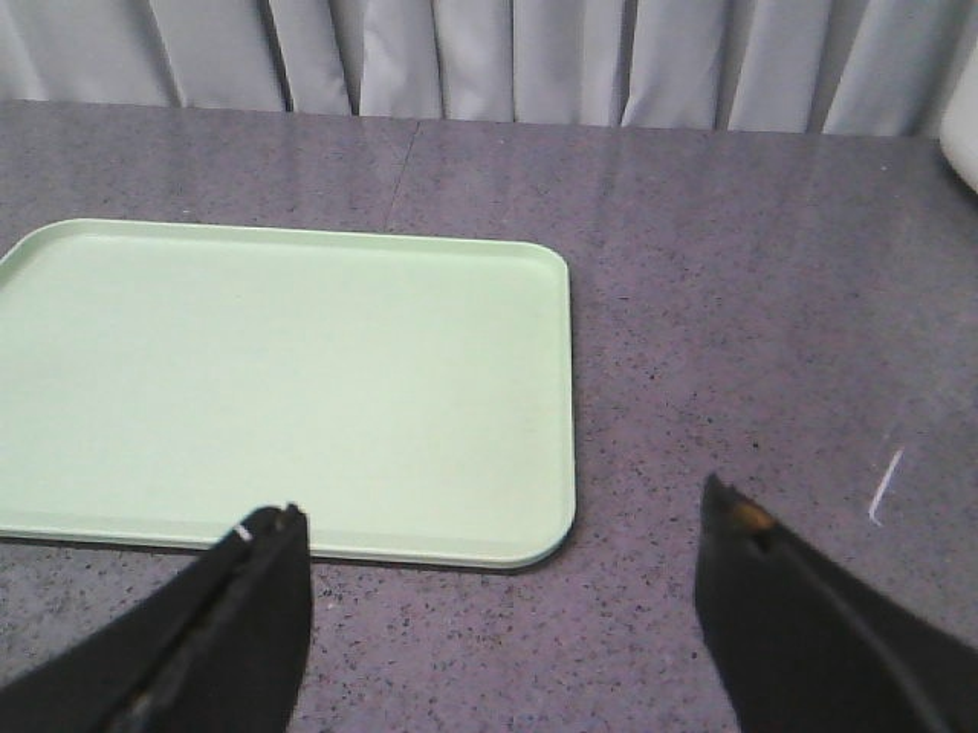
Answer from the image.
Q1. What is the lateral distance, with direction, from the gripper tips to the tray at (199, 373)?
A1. Left: 0.168 m

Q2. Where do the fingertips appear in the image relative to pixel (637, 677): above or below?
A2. Above

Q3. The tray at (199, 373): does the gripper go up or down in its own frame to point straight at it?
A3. Down

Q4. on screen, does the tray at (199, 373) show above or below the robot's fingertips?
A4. Above

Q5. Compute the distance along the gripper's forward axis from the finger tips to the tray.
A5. 0.300 m

